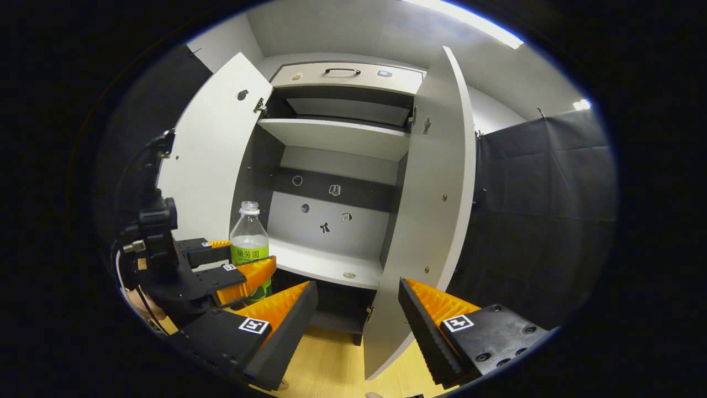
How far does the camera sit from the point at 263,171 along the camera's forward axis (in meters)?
0.579

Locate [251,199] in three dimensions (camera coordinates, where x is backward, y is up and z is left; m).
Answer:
(-0.536, 0.016, 0.363)

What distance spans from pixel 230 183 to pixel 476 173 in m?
1.364

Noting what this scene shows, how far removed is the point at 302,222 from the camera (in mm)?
673

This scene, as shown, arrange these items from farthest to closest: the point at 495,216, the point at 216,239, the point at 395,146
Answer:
the point at 495,216, the point at 395,146, the point at 216,239

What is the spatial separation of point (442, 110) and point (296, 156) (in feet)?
2.008

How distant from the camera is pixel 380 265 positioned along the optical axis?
1.895 feet

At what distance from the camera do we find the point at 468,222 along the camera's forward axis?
0.153m

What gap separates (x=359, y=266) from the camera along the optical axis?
534 millimetres

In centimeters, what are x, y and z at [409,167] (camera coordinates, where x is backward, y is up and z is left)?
(-38.9, 9.4, -12.6)

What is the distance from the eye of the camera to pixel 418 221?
0.269m

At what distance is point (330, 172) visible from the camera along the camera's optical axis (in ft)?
2.214

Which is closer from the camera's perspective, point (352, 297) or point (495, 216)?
point (352, 297)

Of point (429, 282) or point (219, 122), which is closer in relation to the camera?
point (429, 282)

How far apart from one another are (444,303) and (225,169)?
535mm

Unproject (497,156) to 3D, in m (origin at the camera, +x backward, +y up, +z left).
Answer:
(-0.873, 0.367, -0.976)

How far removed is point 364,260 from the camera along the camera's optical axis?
61.2 centimetres

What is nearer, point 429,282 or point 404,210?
point 429,282

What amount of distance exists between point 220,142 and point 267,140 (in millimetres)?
243

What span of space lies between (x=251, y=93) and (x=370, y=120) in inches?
18.91

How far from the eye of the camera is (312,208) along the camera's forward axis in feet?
2.207

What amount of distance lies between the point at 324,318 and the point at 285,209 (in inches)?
19.51

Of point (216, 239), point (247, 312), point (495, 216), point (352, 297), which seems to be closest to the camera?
point (247, 312)
